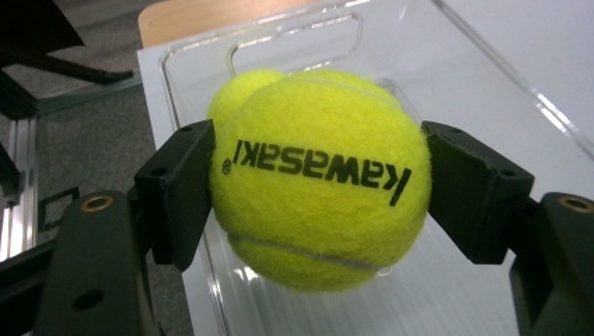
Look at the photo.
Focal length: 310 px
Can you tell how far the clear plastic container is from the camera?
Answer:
About 24.3 centimeters
